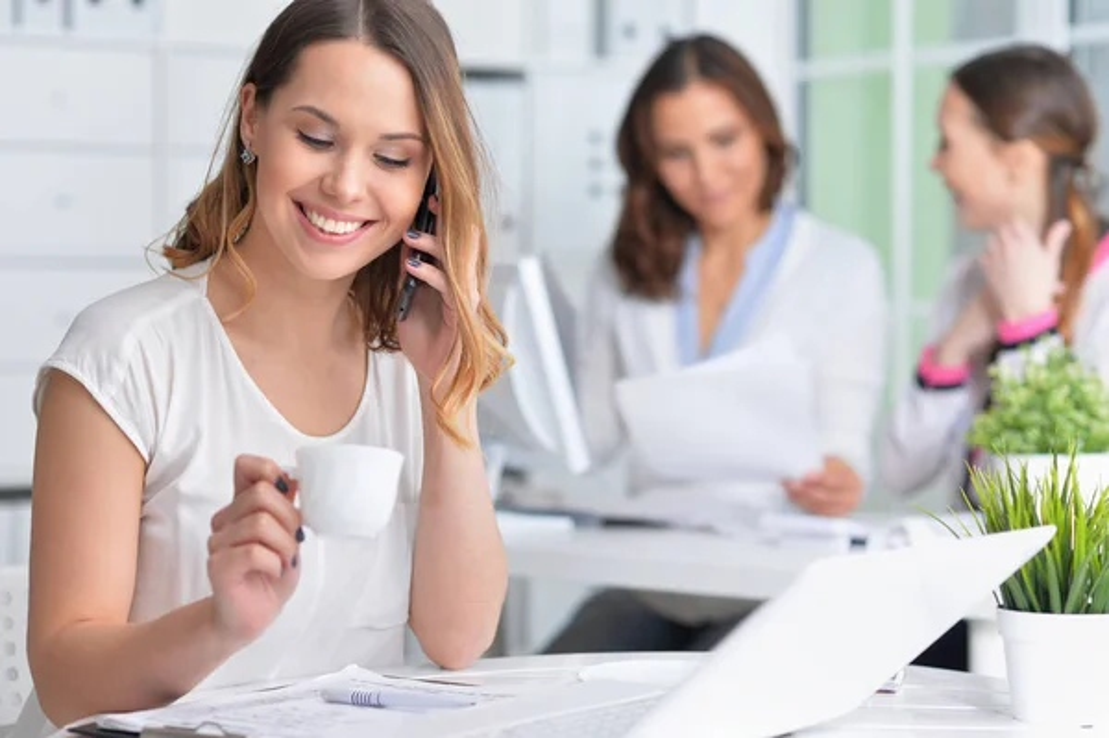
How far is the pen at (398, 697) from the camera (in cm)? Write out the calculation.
Opposite edges: (320, 694), (474, 704)
Actual size across the view ≈ 12.3 cm
Size in the image = √((474 − 320)² + (704 − 694)²) = 154 px
Focal length ≈ 1760 px
Distance = focal length × actual size ÷ size in the image = 1760 × 12.3 ÷ 154 = 140.6 cm
